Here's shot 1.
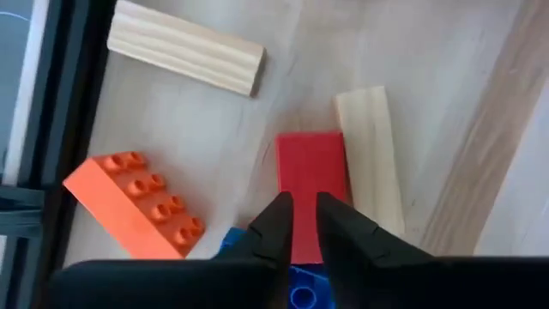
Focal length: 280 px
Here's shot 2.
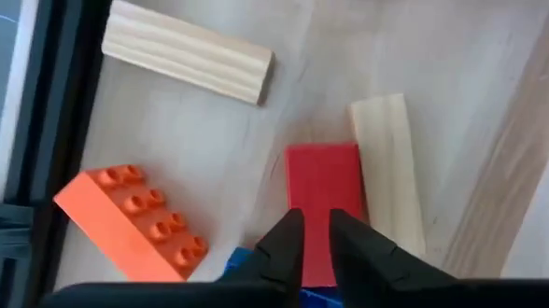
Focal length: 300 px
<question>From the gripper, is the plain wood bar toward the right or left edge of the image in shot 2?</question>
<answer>right</answer>
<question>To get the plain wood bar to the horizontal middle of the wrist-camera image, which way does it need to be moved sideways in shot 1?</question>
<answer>left</answer>
